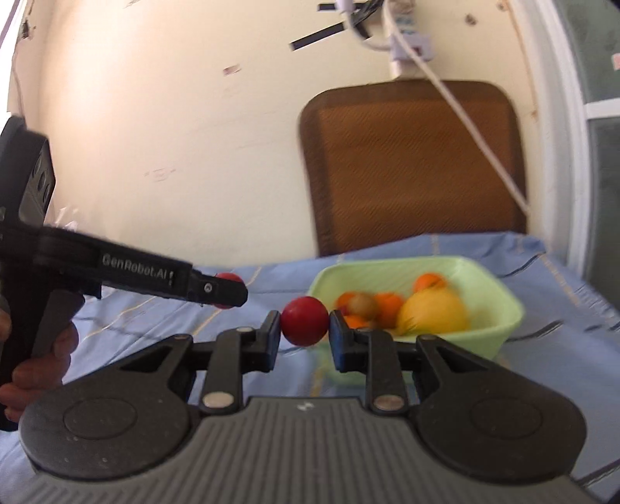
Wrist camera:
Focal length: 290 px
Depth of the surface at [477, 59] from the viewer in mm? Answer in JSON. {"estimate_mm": 353}
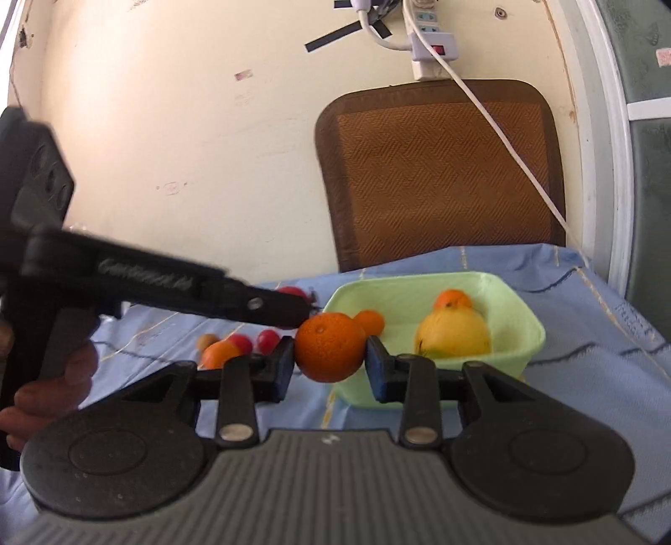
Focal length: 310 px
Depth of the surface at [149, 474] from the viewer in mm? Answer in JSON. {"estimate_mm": 39}
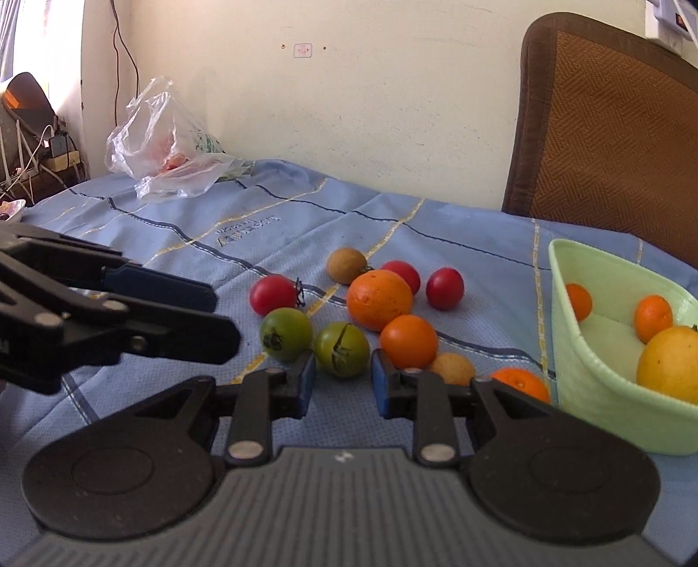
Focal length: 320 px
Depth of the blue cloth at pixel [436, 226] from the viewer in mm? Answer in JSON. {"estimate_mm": 361}
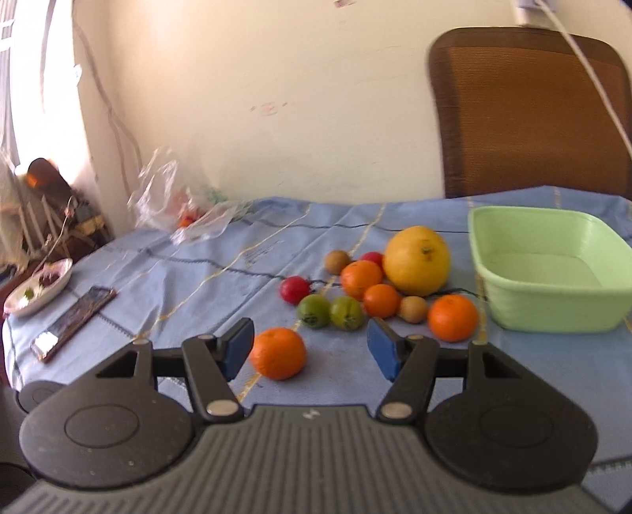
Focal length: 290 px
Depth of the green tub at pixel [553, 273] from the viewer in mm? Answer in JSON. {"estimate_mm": 229}
